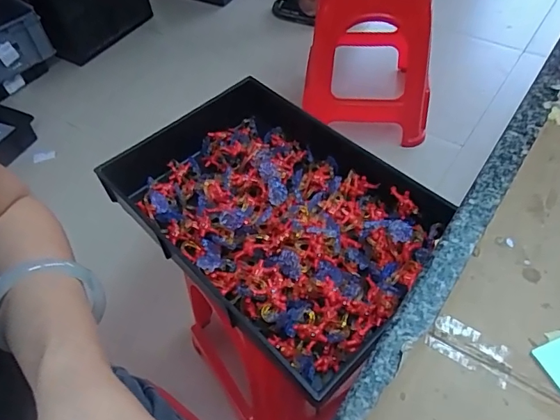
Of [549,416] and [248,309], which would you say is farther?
[248,309]

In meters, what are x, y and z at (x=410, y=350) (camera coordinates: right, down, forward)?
(0.094, 0.102, 0.326)

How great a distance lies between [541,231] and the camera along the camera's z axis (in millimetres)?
387

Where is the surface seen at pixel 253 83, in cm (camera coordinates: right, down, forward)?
(-4.7, -22.5, 82.7)

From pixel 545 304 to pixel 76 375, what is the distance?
0.323 metres

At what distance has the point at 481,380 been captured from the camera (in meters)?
0.309

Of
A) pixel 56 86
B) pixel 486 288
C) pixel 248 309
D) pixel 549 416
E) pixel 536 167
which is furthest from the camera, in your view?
pixel 56 86

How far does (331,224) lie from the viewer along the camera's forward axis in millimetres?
616

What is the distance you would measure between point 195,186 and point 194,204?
3.9 cm

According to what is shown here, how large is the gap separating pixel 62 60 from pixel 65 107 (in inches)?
9.82

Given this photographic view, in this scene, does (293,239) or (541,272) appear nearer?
(541,272)

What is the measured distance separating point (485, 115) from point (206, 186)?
1.249 m

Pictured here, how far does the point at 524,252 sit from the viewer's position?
37.3cm

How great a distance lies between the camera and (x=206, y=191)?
0.700m

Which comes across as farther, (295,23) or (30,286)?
(295,23)

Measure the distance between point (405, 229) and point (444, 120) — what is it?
3.848 ft

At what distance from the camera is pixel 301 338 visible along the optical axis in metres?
0.554

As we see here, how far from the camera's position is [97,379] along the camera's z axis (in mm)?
190

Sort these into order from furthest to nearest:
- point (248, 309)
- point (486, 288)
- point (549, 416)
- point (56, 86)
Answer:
1. point (56, 86)
2. point (248, 309)
3. point (486, 288)
4. point (549, 416)

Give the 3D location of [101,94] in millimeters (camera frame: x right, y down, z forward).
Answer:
(-814, -528, 2120)

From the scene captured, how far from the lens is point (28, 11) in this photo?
1.970 meters

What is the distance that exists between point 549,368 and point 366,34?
1.580 metres

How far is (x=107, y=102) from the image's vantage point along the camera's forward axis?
208.7cm
